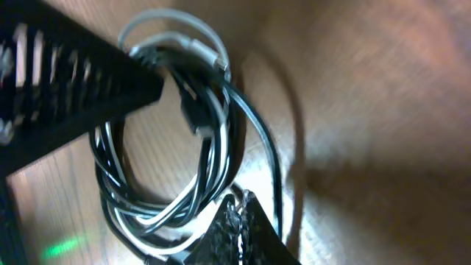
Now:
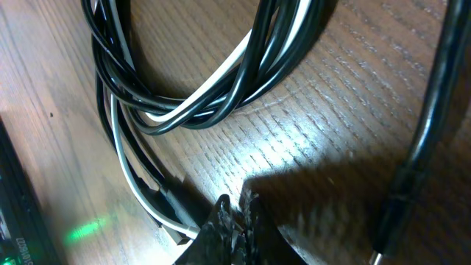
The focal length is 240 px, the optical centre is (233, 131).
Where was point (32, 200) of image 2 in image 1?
[12, 215]
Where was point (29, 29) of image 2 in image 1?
hidden
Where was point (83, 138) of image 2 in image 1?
[83, 159]
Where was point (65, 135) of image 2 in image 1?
[64, 156]
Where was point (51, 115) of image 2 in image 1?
hidden
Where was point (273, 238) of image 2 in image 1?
on the gripper
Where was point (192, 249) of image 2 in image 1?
on the gripper
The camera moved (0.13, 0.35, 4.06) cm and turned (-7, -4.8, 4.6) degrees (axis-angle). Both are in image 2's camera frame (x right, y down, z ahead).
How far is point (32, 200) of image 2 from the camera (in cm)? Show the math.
In image 1: (12, 215)
Lens distortion: small
Without the rotation = (12, 215) rotated by (7, 4.8, -4.6) degrees = (59, 194)
Shift in x = 59 − 32 = 27 px
Pixels from centre = 59 − 233 = -174 px
Depth = (focal length × move right − pixels from centre × move ahead) ÷ shift = (240 × 0.13 − (-174) × 4.06) ÷ 27 = (31.2 − (-706.44)) ÷ 27 = 737.64 ÷ 27 = 27.3 cm
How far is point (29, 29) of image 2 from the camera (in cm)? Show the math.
In image 1: hidden, so can't triangulate
Depth ≈ 20.6 cm
